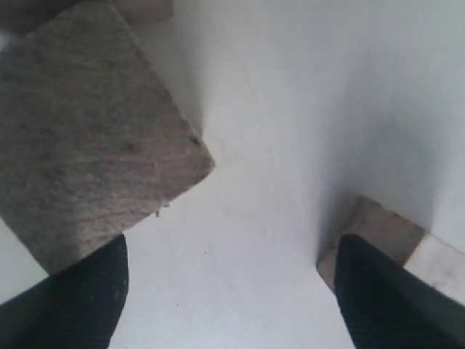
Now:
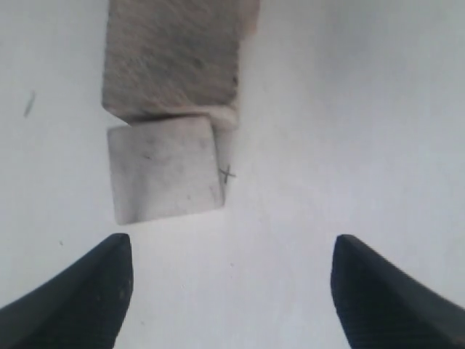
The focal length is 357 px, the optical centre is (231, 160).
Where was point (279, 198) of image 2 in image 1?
[223, 224]
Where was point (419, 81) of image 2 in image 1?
[382, 67]
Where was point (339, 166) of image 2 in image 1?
[290, 180]
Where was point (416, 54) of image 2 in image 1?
[381, 30]
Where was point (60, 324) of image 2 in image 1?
on the gripper
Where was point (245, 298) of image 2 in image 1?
[195, 330]
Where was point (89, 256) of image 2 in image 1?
on the gripper
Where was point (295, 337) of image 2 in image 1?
out of view
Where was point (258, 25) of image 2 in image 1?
out of view
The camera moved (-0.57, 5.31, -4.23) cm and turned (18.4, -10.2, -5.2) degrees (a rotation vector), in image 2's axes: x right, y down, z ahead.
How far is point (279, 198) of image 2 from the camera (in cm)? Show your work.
Same point in image 1: (223, 224)
Lens distortion: small
Without the rotation = (223, 224) rotated by (-18.4, 10.2, 5.2) degrees = (278, 358)
Parallax in y = 358 − 198 = 160 px
Pixels from centre = 358 − 160 = 198 px
Depth = (focal length × move down − pixels from centre × move ahead) / parallax = (357 × 5.31 − 198 × (-4.23)) / 160 = (1895.67 − (-837.54)) / 160 = 2733.21 / 160 = 17.1 cm
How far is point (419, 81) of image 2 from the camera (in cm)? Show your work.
Same point in image 1: (382, 67)
Lens distortion: small
Without the rotation = (382, 67) rotated by (-18.4, 10.2, 5.2) degrees = (462, 199)
Parallax in y = 199 − 81 = 118 px
Pixels from centre = 199 − 160 = 39 px
Depth = (focal length × move down − pixels from centre × move ahead) / parallax = (357 × 5.31 − 39 × (-4.23)) / 118 = (1895.67 − (-164.97)) / 118 = 2060.64 / 118 = 17.5 cm
